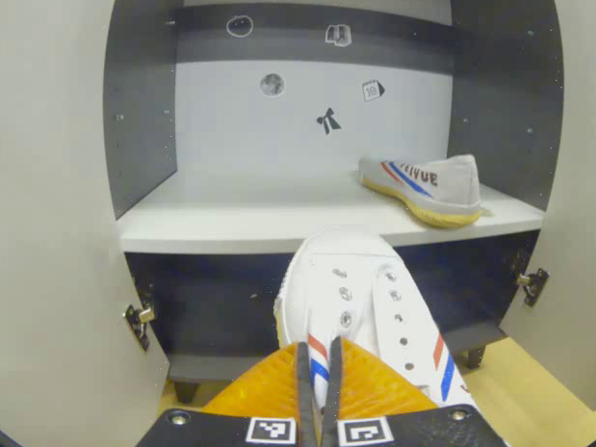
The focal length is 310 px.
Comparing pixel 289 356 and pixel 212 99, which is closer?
pixel 289 356

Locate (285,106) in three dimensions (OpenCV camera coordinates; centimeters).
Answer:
(-2.5, -24.5, 53.4)

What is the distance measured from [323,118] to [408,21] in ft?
1.001

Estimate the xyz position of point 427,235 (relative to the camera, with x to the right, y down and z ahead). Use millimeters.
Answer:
(142, 18, 318)

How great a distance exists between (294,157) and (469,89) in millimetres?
381

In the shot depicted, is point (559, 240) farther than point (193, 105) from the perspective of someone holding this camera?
No

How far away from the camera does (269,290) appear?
1.622ft

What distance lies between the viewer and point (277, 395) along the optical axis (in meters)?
0.097

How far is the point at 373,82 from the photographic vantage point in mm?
532

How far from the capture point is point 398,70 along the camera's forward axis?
0.523 m

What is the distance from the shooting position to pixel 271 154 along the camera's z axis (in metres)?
0.573

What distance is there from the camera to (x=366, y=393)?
0.316ft

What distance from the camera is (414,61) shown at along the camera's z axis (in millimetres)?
518

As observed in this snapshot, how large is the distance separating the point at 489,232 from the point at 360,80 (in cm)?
40.3

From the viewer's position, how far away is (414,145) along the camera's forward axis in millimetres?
615

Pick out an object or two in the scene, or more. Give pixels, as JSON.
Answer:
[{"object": "white shoe", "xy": [347, 301]}, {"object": "dark bottom shelf", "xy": [214, 365]}]

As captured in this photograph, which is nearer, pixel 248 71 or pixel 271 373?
pixel 271 373
